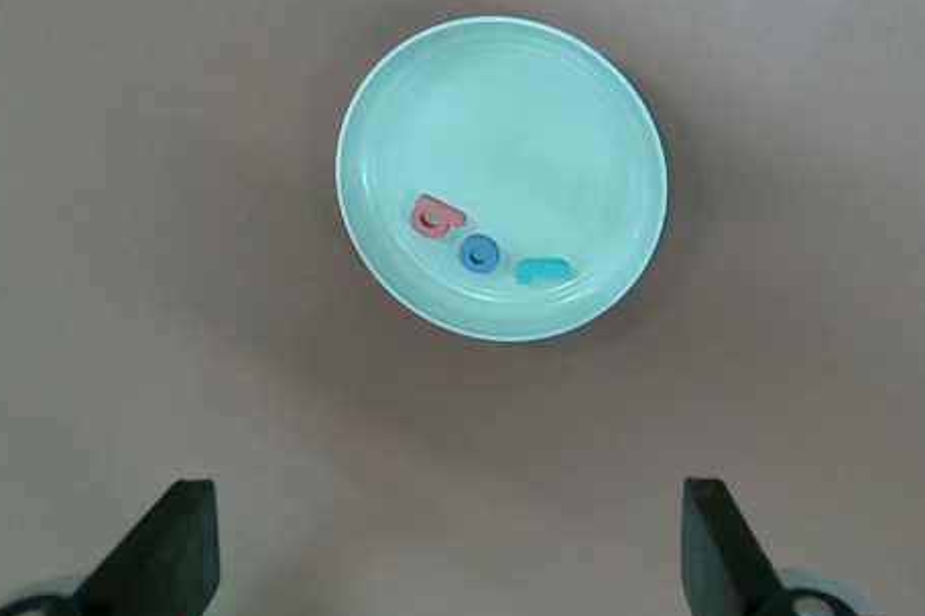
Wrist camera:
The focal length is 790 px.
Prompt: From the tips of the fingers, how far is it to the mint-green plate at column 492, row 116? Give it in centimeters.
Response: 32.8

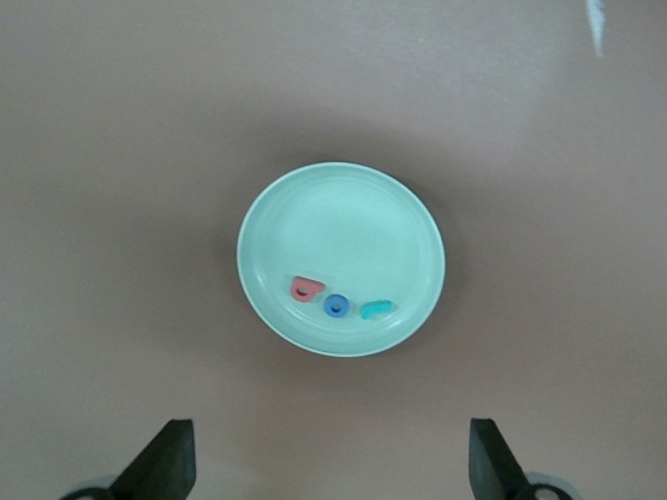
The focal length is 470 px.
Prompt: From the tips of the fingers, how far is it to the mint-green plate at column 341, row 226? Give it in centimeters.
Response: 30.2

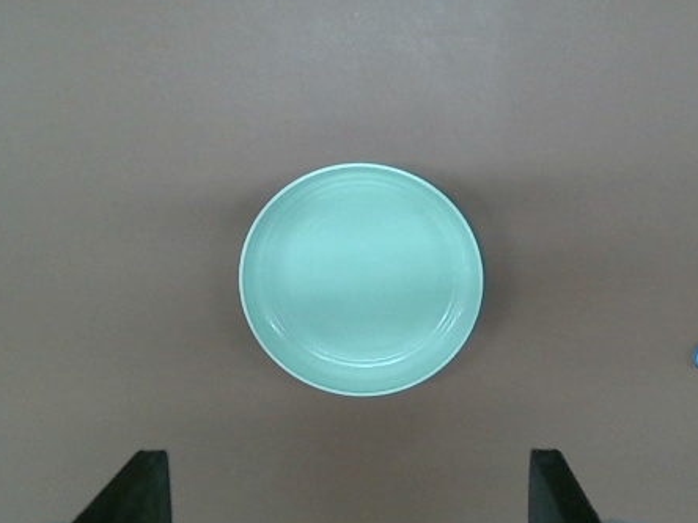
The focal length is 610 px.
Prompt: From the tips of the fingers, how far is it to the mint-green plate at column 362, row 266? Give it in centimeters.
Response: 35.1

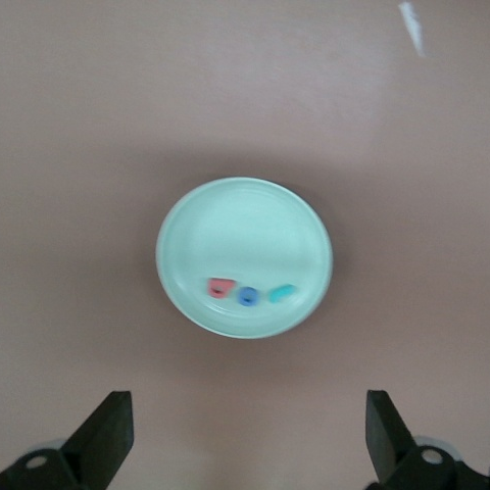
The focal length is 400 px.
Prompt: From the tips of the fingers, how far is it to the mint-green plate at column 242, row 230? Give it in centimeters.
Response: 31.2

